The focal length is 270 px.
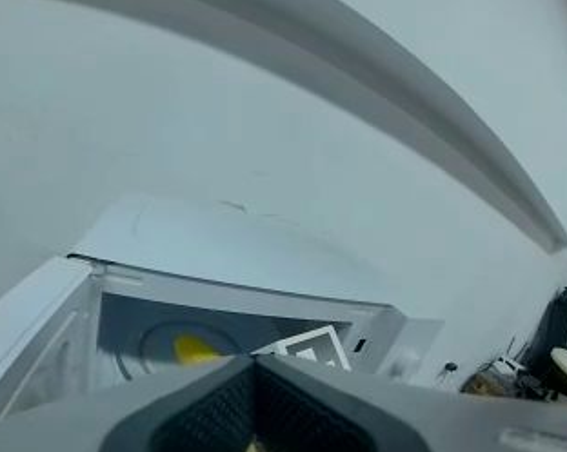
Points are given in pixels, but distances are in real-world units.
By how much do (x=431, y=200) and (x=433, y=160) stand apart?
0.479 ft

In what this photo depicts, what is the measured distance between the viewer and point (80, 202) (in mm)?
533

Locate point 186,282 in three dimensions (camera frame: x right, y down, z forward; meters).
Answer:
(-0.085, 0.050, 0.229)

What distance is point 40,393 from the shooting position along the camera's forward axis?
0.382ft

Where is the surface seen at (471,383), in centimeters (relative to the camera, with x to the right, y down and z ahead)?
(147.6, 119.6, 177.0)

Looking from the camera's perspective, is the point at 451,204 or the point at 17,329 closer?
the point at 17,329

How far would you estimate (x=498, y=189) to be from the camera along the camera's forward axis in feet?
3.802

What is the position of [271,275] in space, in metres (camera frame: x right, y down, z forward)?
(-0.012, 0.054, 0.300)

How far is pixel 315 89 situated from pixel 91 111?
0.556 m

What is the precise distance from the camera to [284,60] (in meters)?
0.639

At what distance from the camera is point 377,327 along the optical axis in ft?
1.119

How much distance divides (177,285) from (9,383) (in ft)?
0.499

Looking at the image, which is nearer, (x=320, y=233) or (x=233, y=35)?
(x=233, y=35)

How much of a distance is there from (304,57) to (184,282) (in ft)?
2.189

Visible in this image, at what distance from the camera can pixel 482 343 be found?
1579 millimetres

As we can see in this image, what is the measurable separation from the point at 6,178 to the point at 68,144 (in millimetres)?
181

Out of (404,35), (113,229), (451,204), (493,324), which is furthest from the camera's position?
(493,324)

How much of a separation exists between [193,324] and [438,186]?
3.129 ft

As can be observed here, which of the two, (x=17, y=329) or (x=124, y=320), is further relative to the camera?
(x=124, y=320)

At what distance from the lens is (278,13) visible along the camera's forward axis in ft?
1.960

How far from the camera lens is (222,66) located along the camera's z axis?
0.585 metres

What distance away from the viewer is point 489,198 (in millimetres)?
1143

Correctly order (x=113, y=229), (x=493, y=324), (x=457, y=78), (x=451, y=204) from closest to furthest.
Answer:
1. (x=113, y=229)
2. (x=457, y=78)
3. (x=451, y=204)
4. (x=493, y=324)
